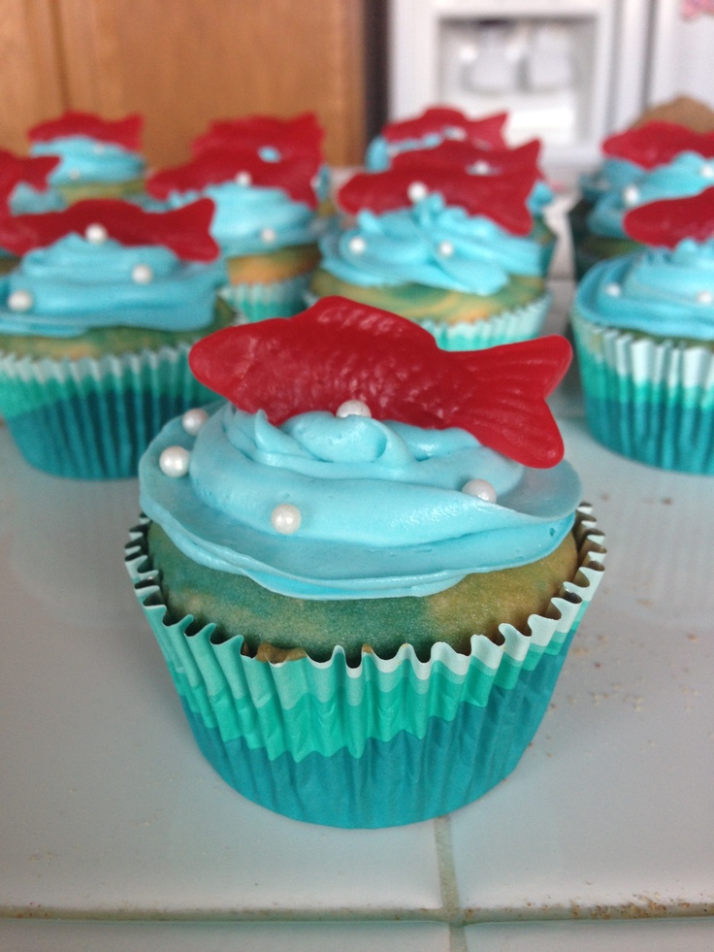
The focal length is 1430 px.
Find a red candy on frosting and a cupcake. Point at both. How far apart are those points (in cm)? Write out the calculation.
Red candy on frosting: pixel (390, 376), depth ~ 21.5 cm
Cupcake: pixel (364, 562), depth ~ 19.8 cm
Offset in the image plane ~ 2.7 cm
Depth offset = 21.5 - 19.8 = 1.7 cm
Total distance = sqrt(offset in the image plane**2 + depth offset**2) = sqrt(2.7**2 + 1.7**2) = 3.2 cm
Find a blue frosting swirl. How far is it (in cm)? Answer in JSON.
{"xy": [352, 505], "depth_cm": 20.1}
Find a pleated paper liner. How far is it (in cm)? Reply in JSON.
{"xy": [368, 707], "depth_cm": 20.4}
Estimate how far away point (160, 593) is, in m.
0.21
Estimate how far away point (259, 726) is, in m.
0.21
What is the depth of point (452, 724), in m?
0.21
